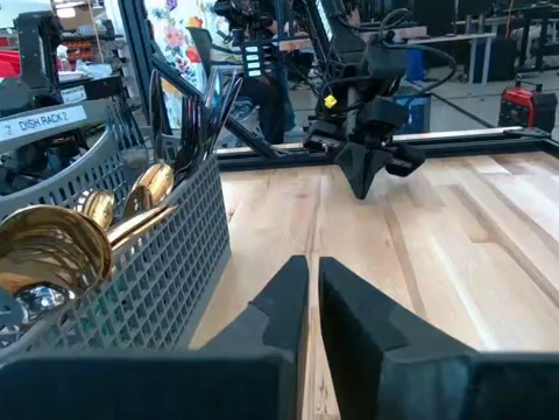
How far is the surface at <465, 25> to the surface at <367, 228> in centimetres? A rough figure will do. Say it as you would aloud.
five hundred five centimetres

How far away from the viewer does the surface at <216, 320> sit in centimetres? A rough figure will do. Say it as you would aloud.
thirty-five centimetres

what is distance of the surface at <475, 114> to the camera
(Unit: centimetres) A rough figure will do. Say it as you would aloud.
three hundred fifty-four centimetres

